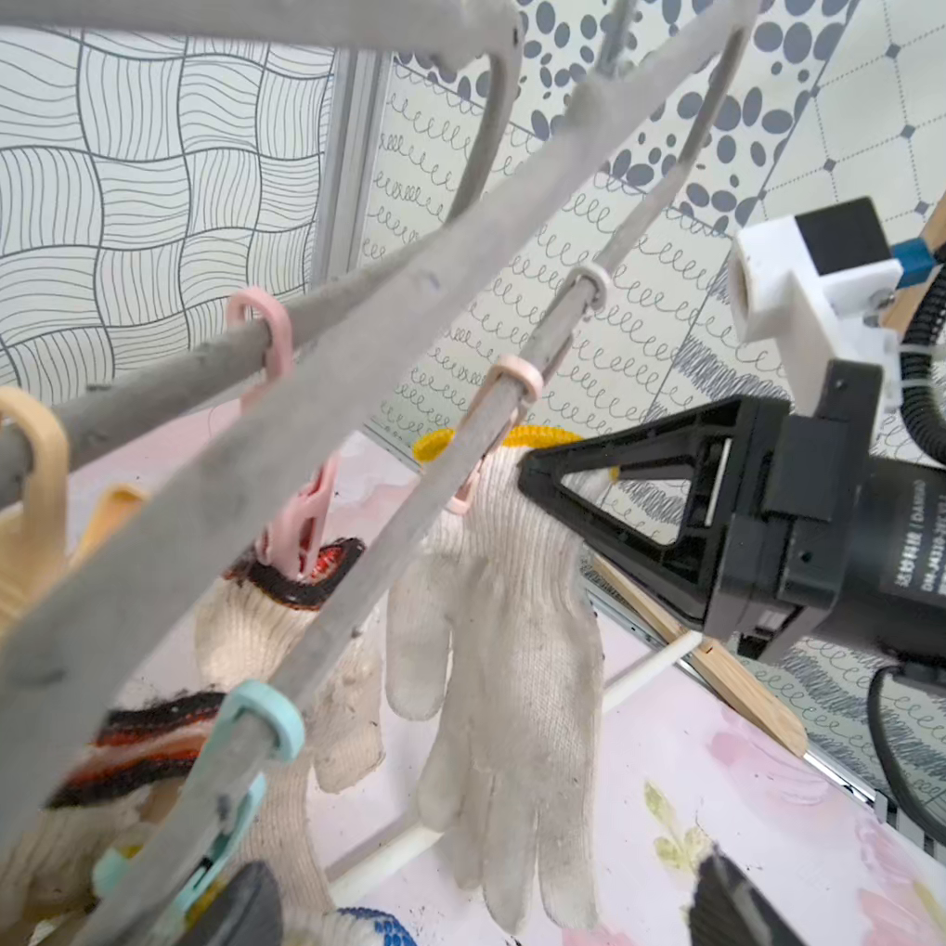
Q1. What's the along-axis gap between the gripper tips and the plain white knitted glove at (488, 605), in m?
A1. 0.141 metres

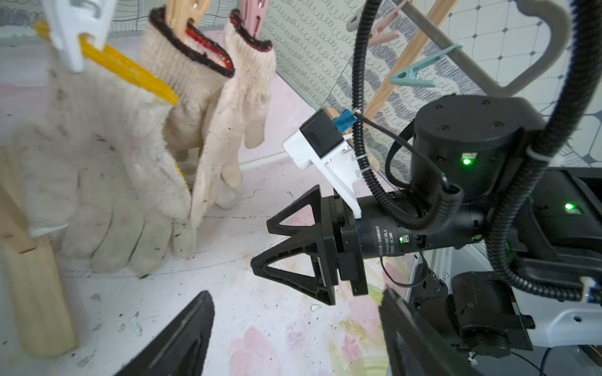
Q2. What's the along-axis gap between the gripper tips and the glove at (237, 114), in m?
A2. 0.187 metres

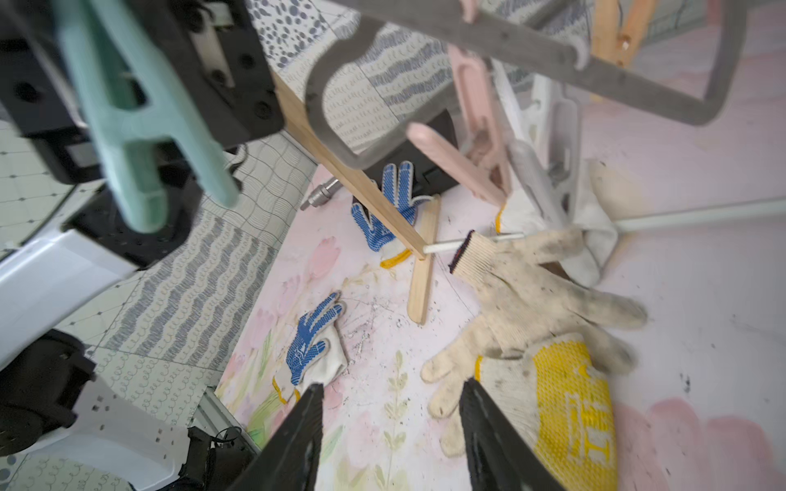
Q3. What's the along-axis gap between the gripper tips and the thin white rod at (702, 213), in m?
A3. 0.199 metres

